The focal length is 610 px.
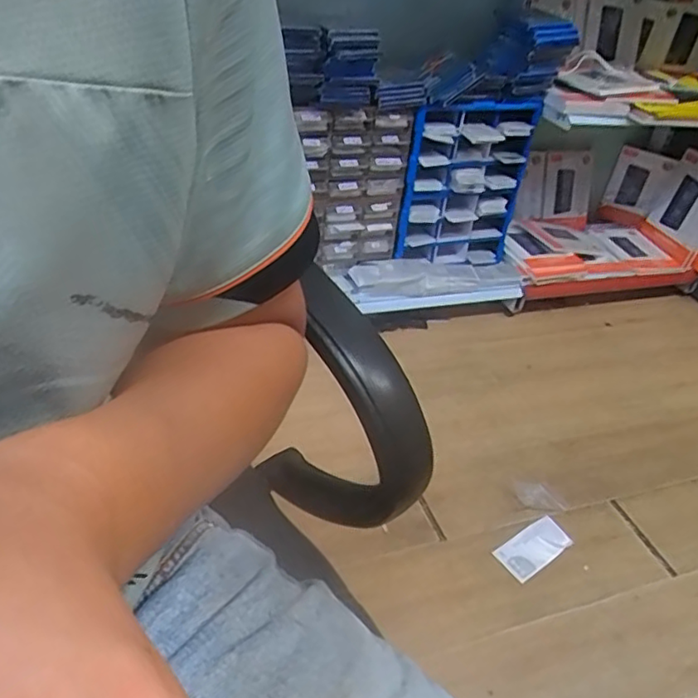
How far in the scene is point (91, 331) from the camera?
8.96 inches

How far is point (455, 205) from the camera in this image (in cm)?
171.3

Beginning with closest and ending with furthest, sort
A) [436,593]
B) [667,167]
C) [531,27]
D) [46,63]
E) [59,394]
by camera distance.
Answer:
[46,63]
[59,394]
[436,593]
[531,27]
[667,167]

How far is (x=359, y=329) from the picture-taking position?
501 millimetres

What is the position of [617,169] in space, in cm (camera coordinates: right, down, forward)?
(101.4, -67.9, 230.7)

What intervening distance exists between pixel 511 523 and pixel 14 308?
1148 millimetres

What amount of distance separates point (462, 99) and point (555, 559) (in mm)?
1145

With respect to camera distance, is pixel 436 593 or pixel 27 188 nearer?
pixel 27 188

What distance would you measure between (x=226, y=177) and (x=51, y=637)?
20.5cm

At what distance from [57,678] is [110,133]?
0.166 m

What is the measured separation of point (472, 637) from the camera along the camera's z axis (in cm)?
101.7

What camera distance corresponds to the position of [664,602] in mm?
1084

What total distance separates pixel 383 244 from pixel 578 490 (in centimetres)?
80.4

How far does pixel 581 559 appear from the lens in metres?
1.121

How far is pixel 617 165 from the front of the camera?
2.309m

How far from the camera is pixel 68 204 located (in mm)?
201

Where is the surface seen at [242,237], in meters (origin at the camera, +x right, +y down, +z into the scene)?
(-0.051, -0.053, 0.290)

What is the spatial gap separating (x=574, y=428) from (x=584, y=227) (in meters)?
1.016

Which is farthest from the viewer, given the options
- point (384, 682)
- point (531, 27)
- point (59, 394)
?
point (531, 27)

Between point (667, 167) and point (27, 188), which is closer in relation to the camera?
point (27, 188)

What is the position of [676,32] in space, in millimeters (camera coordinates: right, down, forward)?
(1219, -1176, 2268)

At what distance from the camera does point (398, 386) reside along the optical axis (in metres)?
0.492
